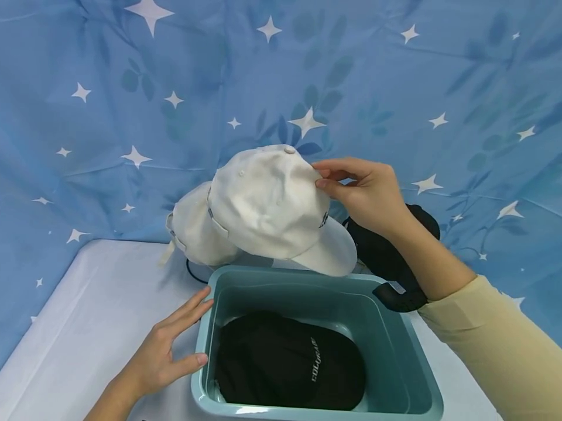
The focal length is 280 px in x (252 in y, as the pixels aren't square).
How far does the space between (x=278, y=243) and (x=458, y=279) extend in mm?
197

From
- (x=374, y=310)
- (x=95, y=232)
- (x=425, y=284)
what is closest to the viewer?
(x=425, y=284)

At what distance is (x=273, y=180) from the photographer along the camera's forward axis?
1.153 ft

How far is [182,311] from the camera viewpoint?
0.40 meters

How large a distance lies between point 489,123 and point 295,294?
471 millimetres

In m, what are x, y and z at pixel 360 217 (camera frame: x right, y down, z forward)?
(0.094, 0.010, 0.343)

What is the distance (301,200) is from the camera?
1.129 ft

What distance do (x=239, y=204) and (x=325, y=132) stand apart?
245 millimetres

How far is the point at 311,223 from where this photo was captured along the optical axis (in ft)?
1.27

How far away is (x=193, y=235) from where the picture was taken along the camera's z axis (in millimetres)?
478

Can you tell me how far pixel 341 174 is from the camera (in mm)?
387

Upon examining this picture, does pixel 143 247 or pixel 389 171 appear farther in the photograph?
pixel 143 247

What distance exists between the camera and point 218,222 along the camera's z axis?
367 mm

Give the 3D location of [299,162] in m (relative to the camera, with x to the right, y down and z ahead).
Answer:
(0.022, -0.068, 0.352)

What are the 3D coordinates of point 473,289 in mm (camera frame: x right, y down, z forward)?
(196, 91, 307)

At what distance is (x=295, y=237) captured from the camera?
0.37 meters

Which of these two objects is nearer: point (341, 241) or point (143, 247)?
point (341, 241)

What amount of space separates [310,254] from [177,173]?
35.9 centimetres

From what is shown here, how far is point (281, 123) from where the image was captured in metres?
0.48

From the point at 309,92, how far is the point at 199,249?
1.129 ft

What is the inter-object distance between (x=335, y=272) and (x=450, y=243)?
0.52 metres

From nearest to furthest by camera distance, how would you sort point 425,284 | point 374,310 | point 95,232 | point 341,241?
point 425,284, point 341,241, point 374,310, point 95,232
